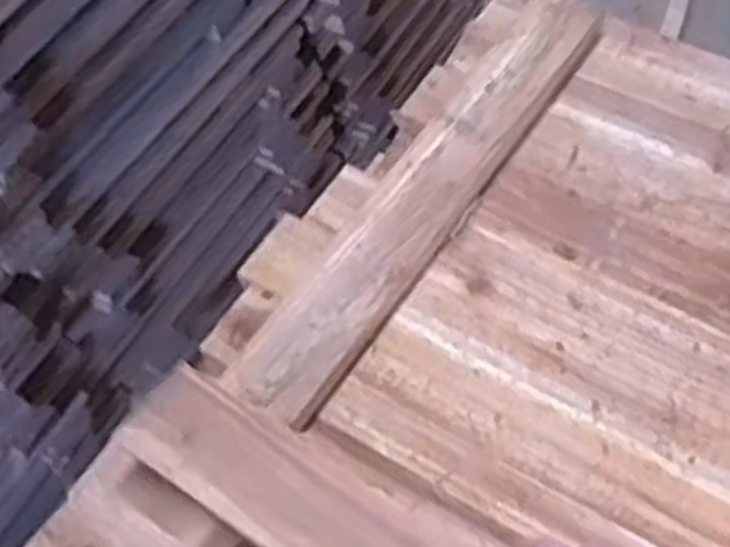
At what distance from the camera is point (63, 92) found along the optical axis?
1.035 meters

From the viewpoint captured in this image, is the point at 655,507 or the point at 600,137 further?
the point at 600,137

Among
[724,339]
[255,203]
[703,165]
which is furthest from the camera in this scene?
[255,203]

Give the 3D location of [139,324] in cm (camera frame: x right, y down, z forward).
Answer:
(-28.8, 6.4, 134.3)

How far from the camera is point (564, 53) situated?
2.700ft

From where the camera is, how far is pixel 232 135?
1371 mm

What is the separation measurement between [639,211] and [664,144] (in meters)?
0.070

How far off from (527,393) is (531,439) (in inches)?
1.27

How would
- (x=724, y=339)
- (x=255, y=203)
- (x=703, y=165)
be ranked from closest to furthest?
(x=724, y=339) < (x=703, y=165) < (x=255, y=203)

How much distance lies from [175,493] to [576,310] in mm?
291

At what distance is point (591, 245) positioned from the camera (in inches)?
29.07

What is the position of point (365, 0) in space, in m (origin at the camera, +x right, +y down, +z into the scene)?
(0.000, -0.414, 1.521)

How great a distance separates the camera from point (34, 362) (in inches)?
47.06

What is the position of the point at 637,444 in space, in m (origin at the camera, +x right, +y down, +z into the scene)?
(0.175, 0.109, 0.654)

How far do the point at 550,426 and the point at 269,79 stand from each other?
85.9 cm

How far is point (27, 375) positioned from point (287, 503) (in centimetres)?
67.0

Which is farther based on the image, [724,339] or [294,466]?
[724,339]

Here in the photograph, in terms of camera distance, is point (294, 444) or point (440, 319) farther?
point (440, 319)

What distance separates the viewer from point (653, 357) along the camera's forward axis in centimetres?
68.7

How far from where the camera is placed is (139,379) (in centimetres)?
141.6

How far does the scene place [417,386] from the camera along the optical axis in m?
0.693

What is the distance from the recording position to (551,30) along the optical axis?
82.8 centimetres

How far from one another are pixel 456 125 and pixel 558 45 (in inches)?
4.83
